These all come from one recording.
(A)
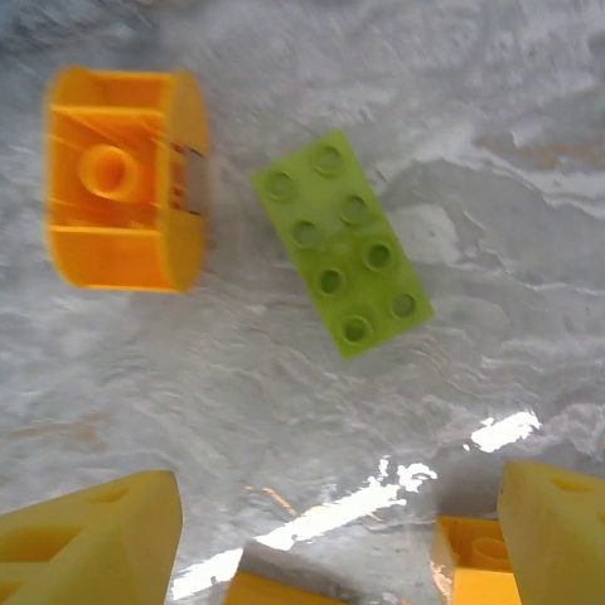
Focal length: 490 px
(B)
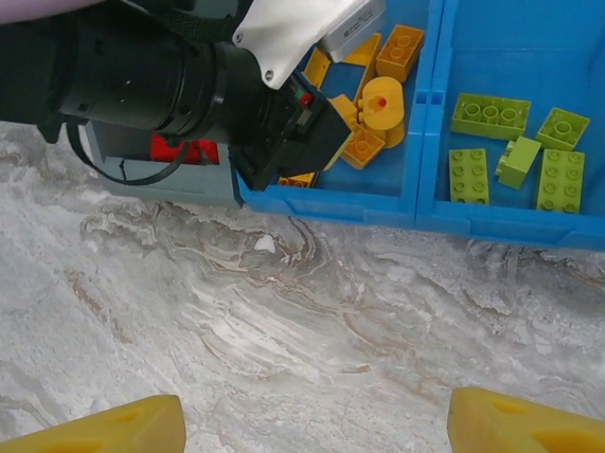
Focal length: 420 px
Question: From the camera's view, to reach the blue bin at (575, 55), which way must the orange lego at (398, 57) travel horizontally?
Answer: right

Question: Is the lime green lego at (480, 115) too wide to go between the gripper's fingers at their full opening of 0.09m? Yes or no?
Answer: No.

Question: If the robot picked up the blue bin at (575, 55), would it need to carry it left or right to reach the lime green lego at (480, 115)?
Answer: left

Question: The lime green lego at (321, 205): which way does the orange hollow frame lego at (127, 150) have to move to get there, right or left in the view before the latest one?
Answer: right

